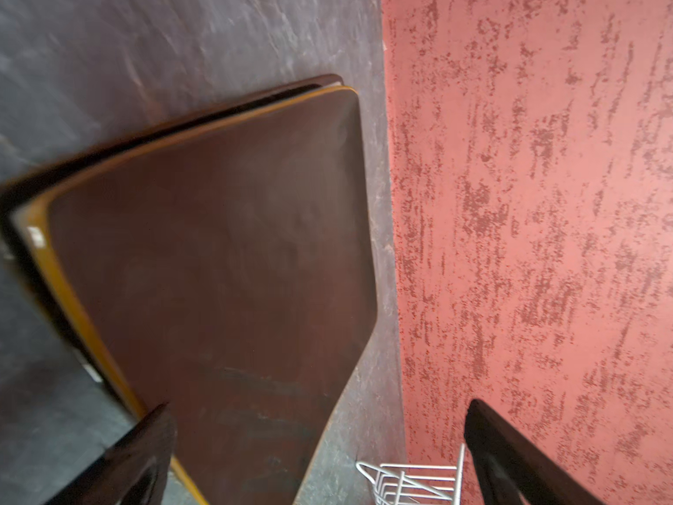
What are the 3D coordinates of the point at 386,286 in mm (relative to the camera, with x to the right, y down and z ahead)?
(71, 46, 426)

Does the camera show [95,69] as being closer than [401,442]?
Yes

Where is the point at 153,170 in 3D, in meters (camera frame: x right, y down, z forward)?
(-0.065, -0.027, 0.100)

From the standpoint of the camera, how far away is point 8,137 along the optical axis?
7.9cm

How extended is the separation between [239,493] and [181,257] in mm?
125

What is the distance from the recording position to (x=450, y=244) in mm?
431

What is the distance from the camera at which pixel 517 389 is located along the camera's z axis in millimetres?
485

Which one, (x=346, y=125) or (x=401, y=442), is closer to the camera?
(x=346, y=125)

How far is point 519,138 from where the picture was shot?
342mm

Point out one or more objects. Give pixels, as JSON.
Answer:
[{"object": "dish rack", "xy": [416, 484]}]

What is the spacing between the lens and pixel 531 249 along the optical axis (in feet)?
1.26

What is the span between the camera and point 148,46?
0.11 metres

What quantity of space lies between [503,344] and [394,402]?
198mm

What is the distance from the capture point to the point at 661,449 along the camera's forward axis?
423 millimetres

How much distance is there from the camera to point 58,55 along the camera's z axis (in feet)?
0.29

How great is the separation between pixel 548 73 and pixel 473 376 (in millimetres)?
419

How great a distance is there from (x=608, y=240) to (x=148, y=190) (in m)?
0.44

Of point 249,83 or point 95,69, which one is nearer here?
point 95,69
